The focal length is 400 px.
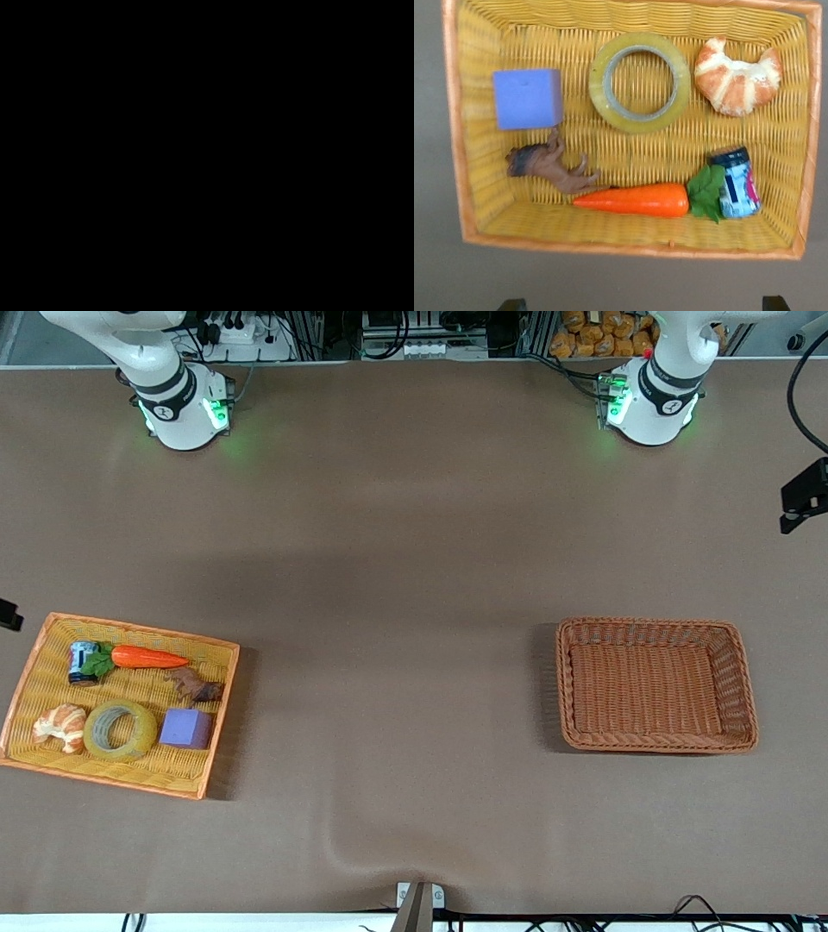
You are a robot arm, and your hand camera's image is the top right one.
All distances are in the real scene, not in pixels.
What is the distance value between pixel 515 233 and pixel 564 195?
0.073 metres

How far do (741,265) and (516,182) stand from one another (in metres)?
0.307

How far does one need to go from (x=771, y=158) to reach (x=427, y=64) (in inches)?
17.12

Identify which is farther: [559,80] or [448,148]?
[448,148]

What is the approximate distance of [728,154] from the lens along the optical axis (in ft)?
1.464

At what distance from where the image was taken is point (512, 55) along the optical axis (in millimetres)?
491

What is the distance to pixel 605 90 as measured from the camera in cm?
44.8

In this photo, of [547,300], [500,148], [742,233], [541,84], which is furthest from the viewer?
[547,300]

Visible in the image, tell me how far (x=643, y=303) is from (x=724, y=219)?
16.0 centimetres

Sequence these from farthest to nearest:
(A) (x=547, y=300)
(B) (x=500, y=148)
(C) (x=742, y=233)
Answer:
(A) (x=547, y=300), (B) (x=500, y=148), (C) (x=742, y=233)

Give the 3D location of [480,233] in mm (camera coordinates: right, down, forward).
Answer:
(-158, 88, 476)

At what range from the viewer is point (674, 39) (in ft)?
1.536

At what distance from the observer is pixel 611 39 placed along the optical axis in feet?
1.420

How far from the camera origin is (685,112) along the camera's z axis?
485 mm

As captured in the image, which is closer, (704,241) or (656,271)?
(704,241)

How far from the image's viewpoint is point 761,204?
0.479m

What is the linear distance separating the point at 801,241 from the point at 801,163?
0.090 meters

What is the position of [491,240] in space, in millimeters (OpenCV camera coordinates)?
(-143, 95, 470)

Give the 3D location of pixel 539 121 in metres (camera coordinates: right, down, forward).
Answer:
(-0.086, -0.036, 0.443)

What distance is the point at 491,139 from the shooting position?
0.491m

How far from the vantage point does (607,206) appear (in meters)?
0.491

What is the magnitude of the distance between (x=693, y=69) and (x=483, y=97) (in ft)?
0.798

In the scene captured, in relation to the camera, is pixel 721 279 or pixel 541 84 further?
pixel 721 279
